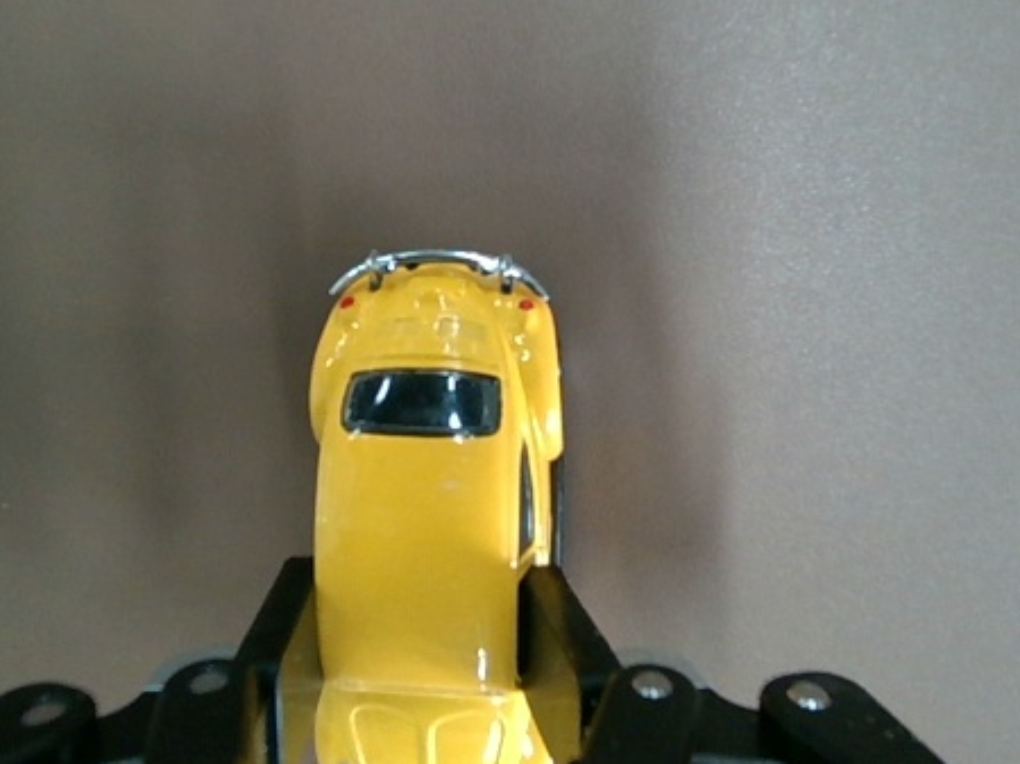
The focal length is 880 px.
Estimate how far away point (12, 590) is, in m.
0.191
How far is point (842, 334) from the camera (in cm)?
16.1
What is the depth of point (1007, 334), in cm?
15.7
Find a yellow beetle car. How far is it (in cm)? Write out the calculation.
Location: (436, 370)
Edges: (316, 528), (556, 528)
Apparent size = 556 - 316 = 240 px
Real size ≈ 4.0 cm
Distance from the camera = focal length × real size / apparent size = 880 × 4.0 / 240 = 14.7 cm
